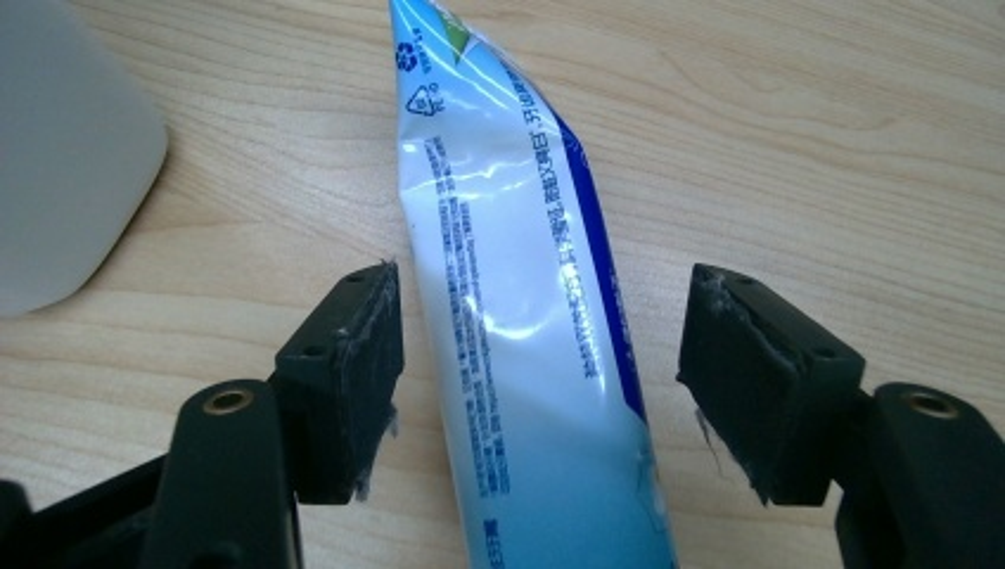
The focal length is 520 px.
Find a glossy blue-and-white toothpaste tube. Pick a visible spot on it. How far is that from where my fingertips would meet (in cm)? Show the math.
Where the fingertips would meet: at (542, 314), depth ≈ 11.2 cm
Glossy blue-and-white toothpaste tube: at (560, 499), depth ≈ 9.6 cm
Ahead = object depth - fingertip depth = 9.6 - 11.2 = -1.6 cm
Right of the fingertips ≈ 0.2 cm
Down from the fingertips ≈ 3.4 cm
Total distance = √(ahead² + right² + down²) = √((-1.6)² + 0.2² + 3.4²) = 3.8 cm
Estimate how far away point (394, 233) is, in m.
0.145
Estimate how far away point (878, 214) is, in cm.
15.3
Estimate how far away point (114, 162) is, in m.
0.127
